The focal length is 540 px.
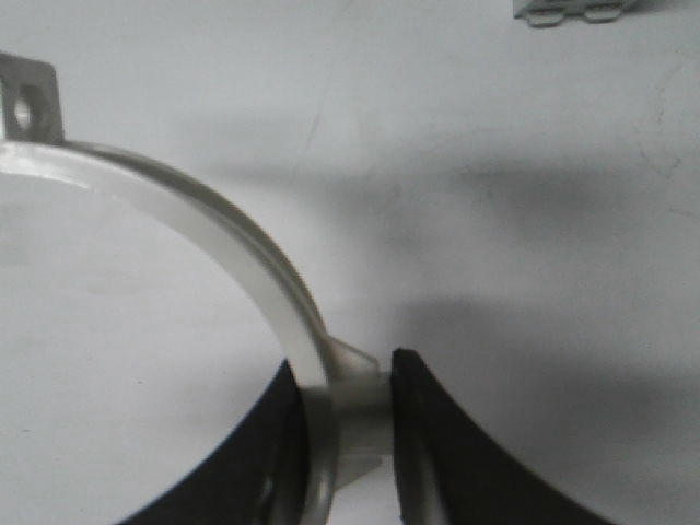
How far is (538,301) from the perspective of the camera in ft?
0.595

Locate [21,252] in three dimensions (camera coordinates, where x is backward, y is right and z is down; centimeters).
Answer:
(-18.7, -11.2, 0.1)

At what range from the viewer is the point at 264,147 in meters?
0.183

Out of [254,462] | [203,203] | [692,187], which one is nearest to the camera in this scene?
[254,462]

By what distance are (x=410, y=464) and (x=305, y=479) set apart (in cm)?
1.4

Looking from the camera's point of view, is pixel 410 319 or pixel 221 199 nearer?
pixel 221 199

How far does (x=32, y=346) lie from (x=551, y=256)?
0.593 feet

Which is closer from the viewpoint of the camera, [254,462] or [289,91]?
[254,462]

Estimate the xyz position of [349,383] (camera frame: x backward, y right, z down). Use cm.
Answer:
(-10.4, 0.1, 2.6)

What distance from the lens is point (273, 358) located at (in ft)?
0.609

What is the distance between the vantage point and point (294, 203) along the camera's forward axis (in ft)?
0.602

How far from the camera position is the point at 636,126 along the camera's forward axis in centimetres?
17.8

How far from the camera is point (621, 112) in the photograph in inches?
7.00

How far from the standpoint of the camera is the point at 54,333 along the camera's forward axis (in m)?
0.189

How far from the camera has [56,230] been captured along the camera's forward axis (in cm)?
18.7

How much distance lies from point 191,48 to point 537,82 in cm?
11.6

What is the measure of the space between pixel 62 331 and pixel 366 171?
119 millimetres

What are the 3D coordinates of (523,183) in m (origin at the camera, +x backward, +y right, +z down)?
(-0.180, 0.059, -0.022)

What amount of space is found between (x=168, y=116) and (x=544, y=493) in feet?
0.536

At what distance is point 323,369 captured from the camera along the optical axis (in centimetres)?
10.1

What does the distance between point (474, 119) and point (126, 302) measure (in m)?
0.134

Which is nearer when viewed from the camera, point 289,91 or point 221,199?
point 221,199

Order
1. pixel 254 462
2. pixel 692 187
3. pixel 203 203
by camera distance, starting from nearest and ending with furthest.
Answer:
pixel 254 462 → pixel 203 203 → pixel 692 187
